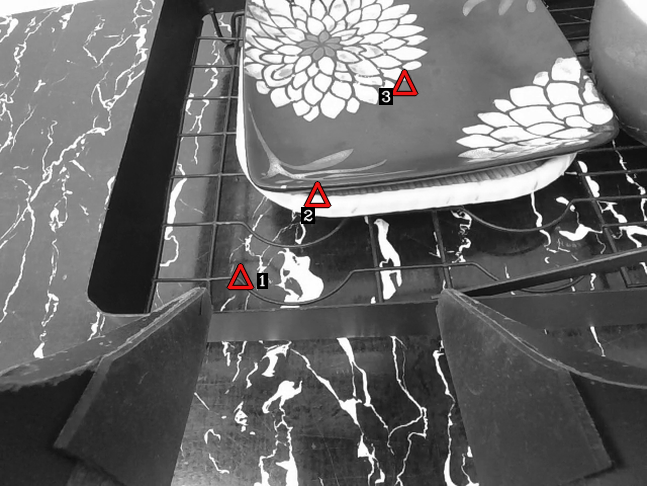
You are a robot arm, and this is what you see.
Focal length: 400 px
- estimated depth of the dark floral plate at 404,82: 24.7 centimeters
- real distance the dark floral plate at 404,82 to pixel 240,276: 15.8 centimeters
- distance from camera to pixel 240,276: 24.2 centimeters
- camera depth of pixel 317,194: 20.4 centimeters
